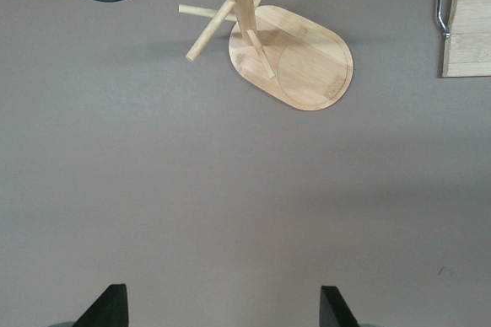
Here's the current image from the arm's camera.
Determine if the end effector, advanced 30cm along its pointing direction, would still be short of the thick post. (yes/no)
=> no
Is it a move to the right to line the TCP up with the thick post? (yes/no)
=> yes
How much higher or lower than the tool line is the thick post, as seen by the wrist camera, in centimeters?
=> up: 23.4cm
